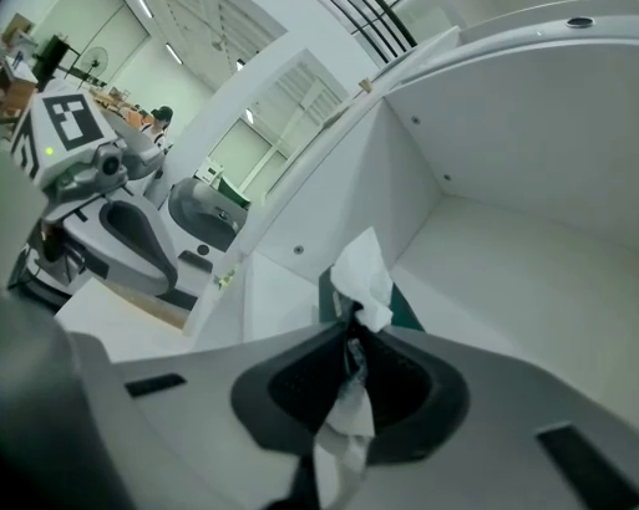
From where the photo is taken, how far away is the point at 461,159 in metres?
0.213

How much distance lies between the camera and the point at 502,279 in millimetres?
190

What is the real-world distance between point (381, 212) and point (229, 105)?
1514 millimetres

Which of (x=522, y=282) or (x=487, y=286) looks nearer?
(x=522, y=282)

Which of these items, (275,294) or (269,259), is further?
(269,259)

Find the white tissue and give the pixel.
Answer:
(356, 273)

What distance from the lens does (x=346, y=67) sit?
1.135m

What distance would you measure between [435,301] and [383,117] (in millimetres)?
306

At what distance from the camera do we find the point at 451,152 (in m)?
0.218

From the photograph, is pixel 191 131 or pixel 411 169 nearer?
pixel 411 169

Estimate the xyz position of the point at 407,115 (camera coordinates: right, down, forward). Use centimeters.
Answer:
(12.9, -21.2, 21.7)

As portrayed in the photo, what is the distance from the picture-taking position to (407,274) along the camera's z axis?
1.076ft

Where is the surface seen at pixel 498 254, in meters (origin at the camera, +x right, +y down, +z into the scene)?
(0.263, 0.007, 0.205)

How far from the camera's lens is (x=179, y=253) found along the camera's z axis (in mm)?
794

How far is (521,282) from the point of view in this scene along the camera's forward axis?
16.6 centimetres

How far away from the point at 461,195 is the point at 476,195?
0.039m

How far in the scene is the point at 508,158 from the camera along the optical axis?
0.467 ft

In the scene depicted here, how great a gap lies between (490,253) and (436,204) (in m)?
0.161
